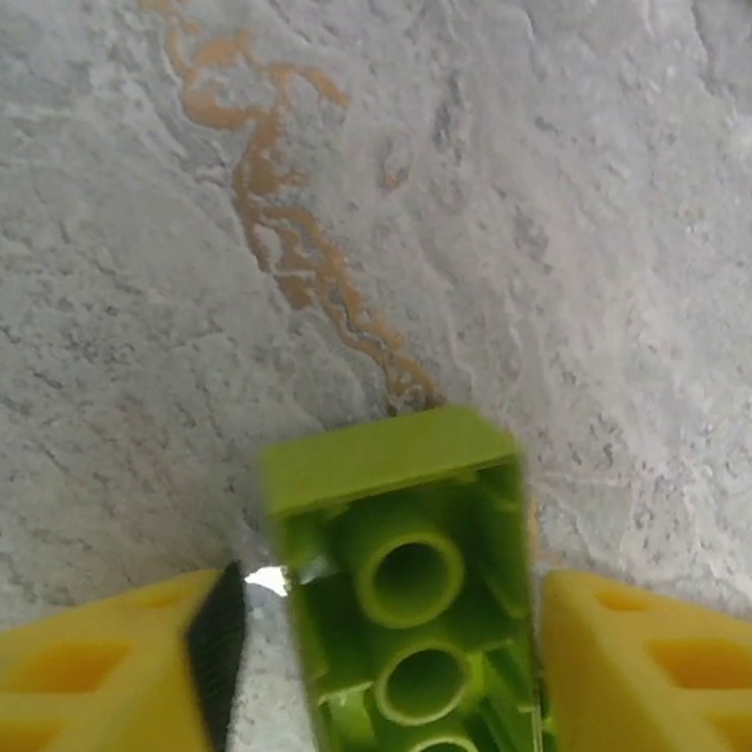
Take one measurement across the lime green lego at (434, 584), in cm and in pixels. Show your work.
Actual size ~ 3.0 cm
Edges: (291, 599), (526, 575)
Apparent size = sqrt((526 - 291)**2 + (599 - 575)**2) = 236 px
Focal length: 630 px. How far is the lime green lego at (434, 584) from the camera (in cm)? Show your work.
Depth = focal length * actual size / apparent size = 630 * 3.0 / 236 = 8.0 cm
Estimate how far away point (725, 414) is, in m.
0.114
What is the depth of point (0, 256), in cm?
7.9
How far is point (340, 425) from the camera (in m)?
0.096
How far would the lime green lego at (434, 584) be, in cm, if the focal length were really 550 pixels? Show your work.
Depth = focal length * actual size / apparent size = 550 * 3.0 / 236 = 7.0 cm
